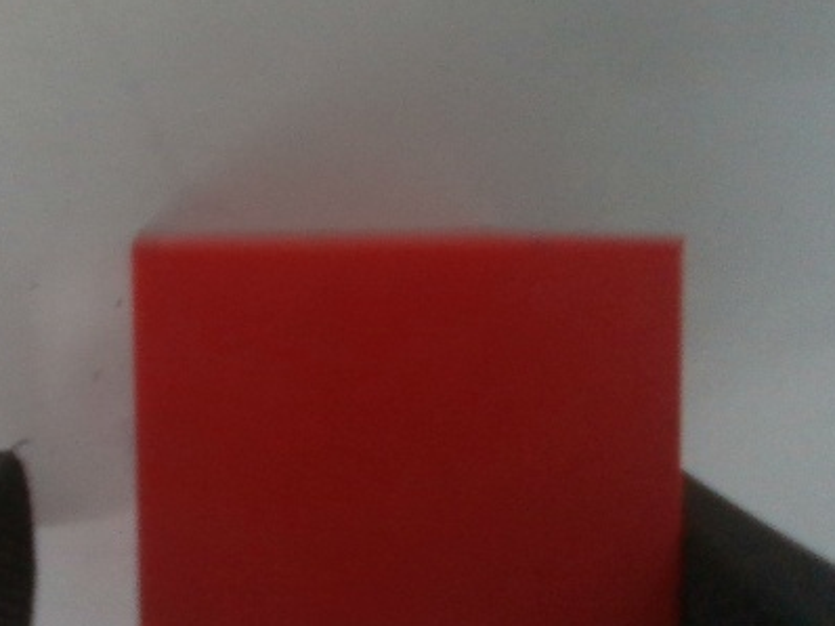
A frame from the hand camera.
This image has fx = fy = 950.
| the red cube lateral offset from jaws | 0.009m right |
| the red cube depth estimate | 0.098m |
